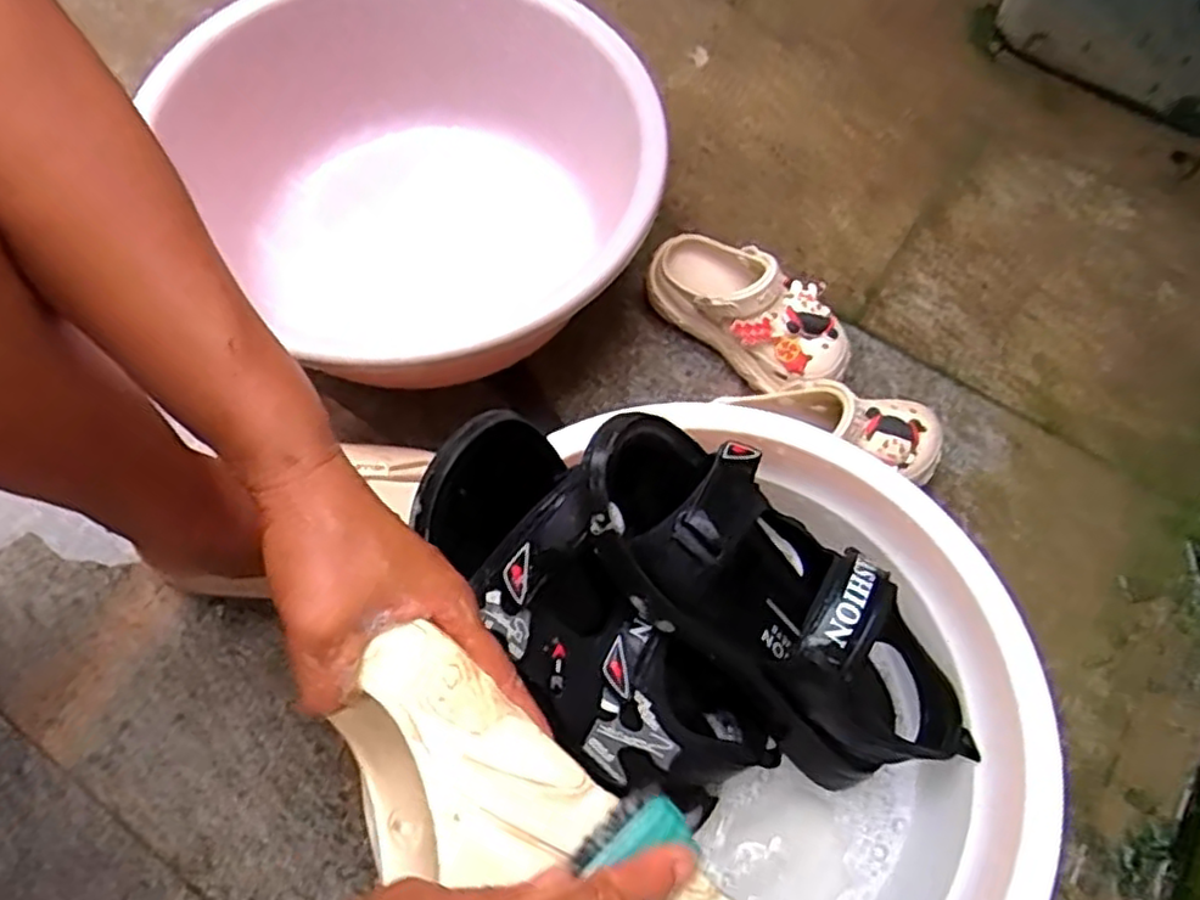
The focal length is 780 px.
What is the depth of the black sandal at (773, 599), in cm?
44.0
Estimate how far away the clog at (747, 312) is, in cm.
62.0
